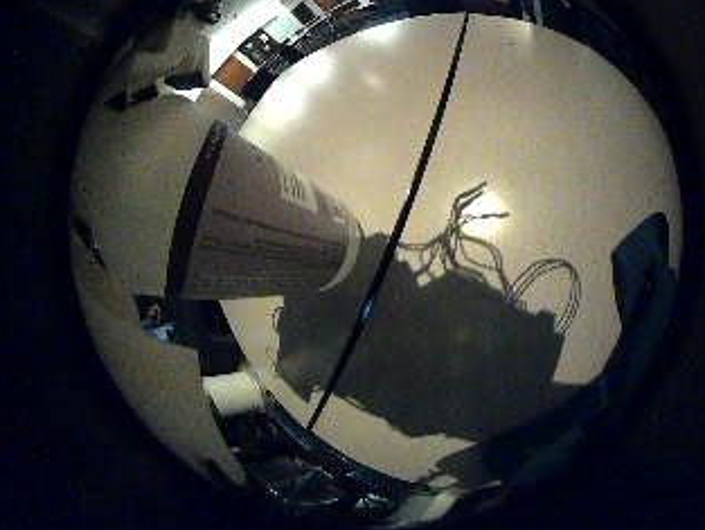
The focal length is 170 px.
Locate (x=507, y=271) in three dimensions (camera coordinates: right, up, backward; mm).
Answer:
(102, -11, -87)

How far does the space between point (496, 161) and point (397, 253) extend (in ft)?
0.365

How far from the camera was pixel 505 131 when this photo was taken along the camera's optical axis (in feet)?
0.248

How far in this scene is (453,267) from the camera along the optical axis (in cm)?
10.7

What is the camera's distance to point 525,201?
0.250ft

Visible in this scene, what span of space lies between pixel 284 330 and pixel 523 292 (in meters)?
0.225

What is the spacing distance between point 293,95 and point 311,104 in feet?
0.515

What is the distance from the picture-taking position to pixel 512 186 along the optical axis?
81mm

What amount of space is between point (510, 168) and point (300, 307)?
229mm

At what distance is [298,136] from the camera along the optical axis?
0.719ft

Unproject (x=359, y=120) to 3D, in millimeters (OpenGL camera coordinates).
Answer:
(3, 166, -153)

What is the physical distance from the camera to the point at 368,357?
139 millimetres

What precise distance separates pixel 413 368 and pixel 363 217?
0.424ft

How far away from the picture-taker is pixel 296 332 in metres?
0.180

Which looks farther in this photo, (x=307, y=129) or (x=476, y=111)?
(x=307, y=129)

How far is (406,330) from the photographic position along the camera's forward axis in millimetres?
124

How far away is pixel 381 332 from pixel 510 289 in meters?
0.099

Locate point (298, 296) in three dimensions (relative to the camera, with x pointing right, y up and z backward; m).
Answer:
(-0.057, -0.034, -0.180)

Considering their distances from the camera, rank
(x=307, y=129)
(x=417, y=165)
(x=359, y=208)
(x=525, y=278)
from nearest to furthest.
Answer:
1. (x=525, y=278)
2. (x=417, y=165)
3. (x=359, y=208)
4. (x=307, y=129)

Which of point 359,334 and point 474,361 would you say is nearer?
point 474,361

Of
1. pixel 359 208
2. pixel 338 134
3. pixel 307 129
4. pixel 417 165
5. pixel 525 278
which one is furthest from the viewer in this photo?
pixel 307 129

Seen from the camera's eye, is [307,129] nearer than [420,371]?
No

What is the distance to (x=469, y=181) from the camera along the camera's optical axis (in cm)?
9.9
